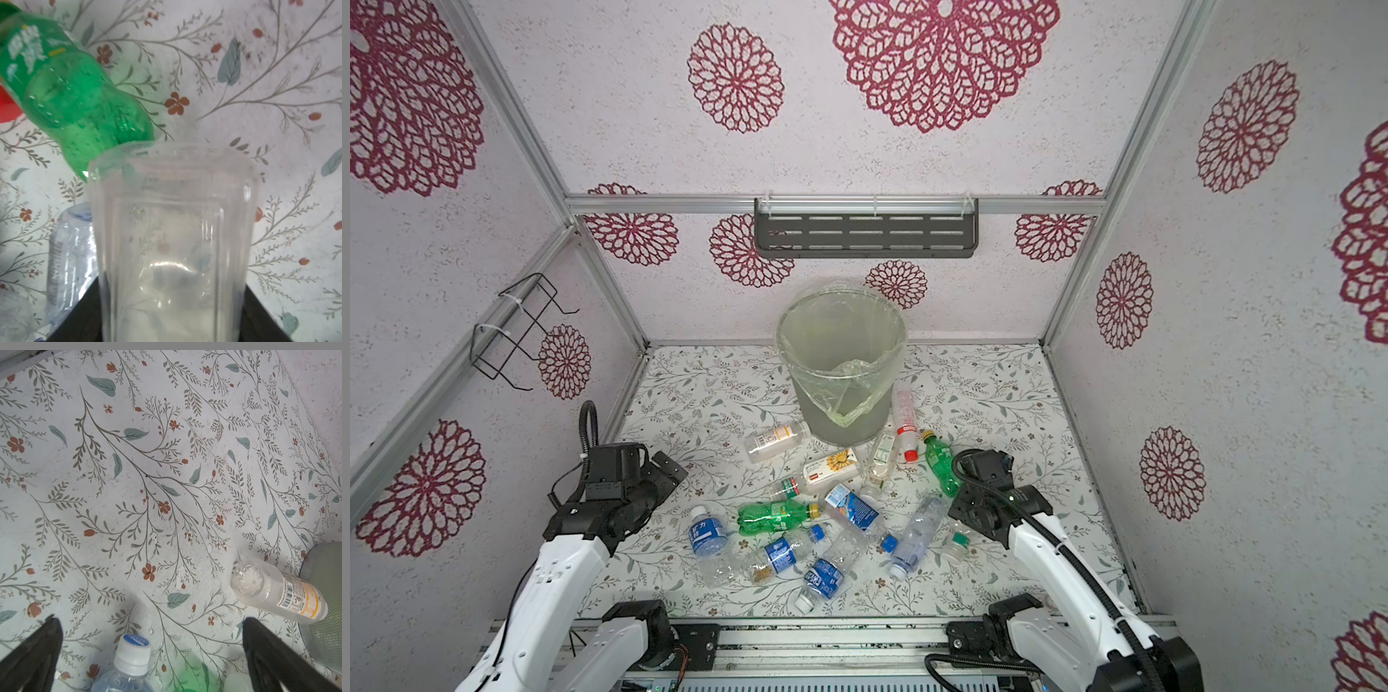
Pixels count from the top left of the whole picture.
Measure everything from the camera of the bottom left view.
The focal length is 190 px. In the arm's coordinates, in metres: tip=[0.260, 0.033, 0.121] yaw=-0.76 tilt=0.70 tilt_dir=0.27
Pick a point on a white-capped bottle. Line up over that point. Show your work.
White-capped bottle: at (132, 648)
Spot straight below the gripper: (107, 584)
Offset right in the image ≈ 0.014 m
Offset up in the image ≈ -0.043 m
Image right, in the arm's axes = (cos(yaw), sin(yaw)) = (cos(-0.76), sin(-0.76)) = (0.725, -0.689)
Image up, in the arm's axes = (-sin(yaw), cos(yaw)) = (0.689, 0.725)
Move = offset right × image right + offset up × image up = 0.014 × (0.725, -0.689) + (-0.043) × (0.689, 0.725) = (-0.019, -0.041) m
New position = tip + move = (0.260, 0.033) + (-0.019, -0.041) = (0.241, -0.008) m
Distance to move = √((-0.019)² + (-0.041)²) = 0.045 m
Lined up before the move (within 0.02 m)? 0.045 ≥ 0.02, so no
